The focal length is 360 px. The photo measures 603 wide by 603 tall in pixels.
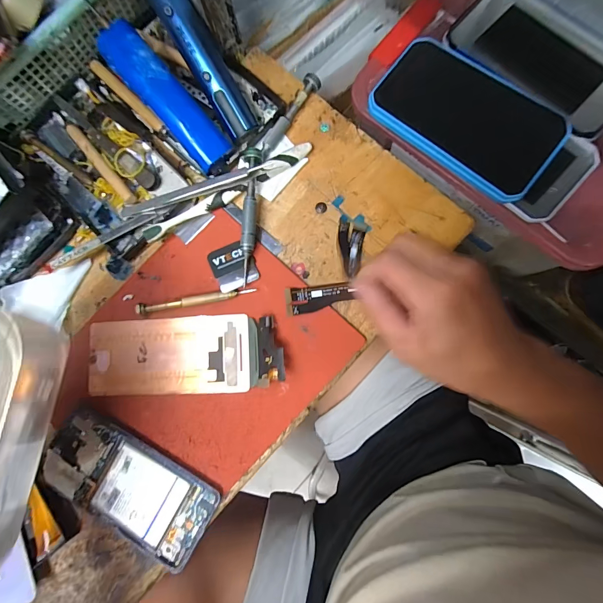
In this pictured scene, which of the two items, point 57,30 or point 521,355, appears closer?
point 521,355

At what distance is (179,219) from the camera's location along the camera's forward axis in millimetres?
334

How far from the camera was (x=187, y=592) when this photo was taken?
0.413 m

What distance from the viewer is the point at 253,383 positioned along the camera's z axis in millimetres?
319

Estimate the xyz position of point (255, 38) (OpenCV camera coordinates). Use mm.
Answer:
(-60, -345, 466)

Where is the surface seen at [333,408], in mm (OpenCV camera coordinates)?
(47, 154, 514)

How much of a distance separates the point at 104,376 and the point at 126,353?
1.20 inches

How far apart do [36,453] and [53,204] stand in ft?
0.762

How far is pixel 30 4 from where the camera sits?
30.9 centimetres

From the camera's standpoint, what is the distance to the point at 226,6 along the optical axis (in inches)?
12.62

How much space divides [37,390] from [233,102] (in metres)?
0.271

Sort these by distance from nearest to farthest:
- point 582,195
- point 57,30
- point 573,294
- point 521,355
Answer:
1. point 521,355
2. point 57,30
3. point 582,195
4. point 573,294

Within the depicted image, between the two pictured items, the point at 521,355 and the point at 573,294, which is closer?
the point at 521,355

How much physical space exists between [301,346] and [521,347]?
6.68 inches

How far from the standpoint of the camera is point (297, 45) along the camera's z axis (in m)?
0.448

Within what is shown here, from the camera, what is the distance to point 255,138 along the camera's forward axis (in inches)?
13.20

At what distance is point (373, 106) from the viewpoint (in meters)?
0.352

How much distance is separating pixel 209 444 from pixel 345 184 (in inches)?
10.68

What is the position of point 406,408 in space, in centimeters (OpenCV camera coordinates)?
(13.4, 13.7, 45.4)

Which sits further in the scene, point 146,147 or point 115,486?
point 146,147

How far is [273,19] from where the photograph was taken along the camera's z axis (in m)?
0.465

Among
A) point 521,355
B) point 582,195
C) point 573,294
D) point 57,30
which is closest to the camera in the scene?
point 521,355

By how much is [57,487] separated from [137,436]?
0.270ft
